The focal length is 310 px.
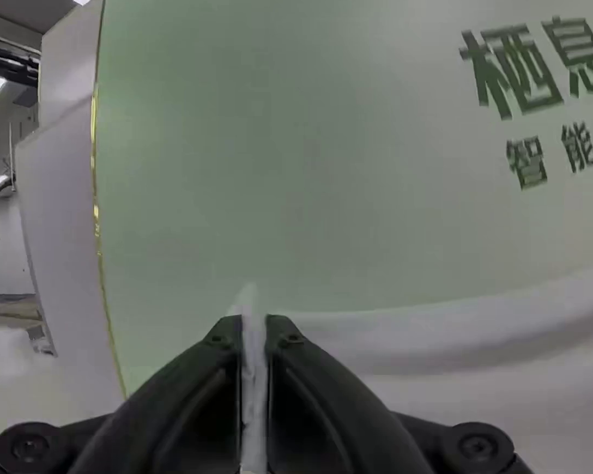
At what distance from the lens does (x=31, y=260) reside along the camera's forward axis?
534mm

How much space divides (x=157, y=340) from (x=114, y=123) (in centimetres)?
24.9

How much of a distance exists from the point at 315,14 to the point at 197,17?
0.461 feet

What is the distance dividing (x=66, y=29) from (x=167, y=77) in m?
0.530

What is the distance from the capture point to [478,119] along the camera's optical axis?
221mm

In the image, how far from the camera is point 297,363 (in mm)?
81

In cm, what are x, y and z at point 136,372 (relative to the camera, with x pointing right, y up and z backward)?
(-16.5, -15.3, -28.7)

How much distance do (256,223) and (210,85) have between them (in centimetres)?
14.8

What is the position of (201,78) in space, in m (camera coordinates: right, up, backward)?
(-0.094, 0.161, -0.276)

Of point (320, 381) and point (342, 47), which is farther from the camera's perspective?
point (342, 47)

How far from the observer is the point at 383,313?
0.236 m

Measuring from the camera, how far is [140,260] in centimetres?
28.7

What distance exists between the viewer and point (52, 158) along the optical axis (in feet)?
1.567

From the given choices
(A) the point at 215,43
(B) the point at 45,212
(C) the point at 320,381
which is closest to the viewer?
(C) the point at 320,381

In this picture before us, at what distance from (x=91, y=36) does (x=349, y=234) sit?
640 mm

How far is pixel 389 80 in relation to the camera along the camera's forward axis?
0.238 m

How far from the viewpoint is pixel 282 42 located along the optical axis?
0.847 feet

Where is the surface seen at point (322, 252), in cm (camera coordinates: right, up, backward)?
(2.1, -1.3, -24.8)

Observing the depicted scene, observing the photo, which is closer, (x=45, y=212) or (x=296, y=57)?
(x=296, y=57)

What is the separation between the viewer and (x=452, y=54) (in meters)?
0.225

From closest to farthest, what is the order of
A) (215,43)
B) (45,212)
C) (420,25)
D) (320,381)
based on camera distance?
1. (320,381)
2. (420,25)
3. (215,43)
4. (45,212)

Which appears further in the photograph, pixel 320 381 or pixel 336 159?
pixel 336 159

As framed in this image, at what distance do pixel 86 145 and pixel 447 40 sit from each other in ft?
1.843
